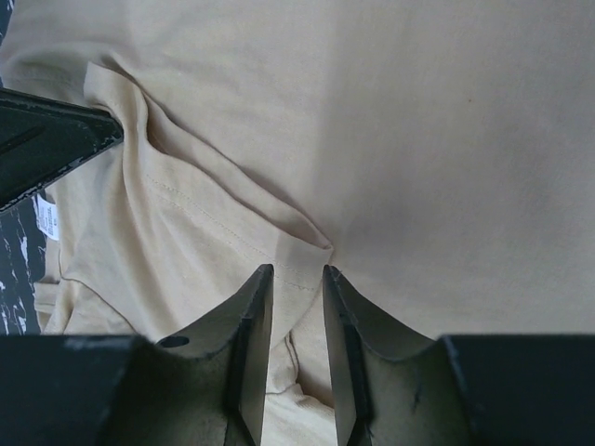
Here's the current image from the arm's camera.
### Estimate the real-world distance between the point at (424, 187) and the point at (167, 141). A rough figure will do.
roughly 5 inches

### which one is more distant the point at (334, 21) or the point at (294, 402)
It would be the point at (294, 402).

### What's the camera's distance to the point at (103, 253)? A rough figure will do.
It's 9 inches away.

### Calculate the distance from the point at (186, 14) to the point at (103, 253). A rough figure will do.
Just about 6 inches.

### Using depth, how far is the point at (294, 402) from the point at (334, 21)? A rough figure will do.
Roughly 7 inches.

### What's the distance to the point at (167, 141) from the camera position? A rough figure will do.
Roughly 7 inches.

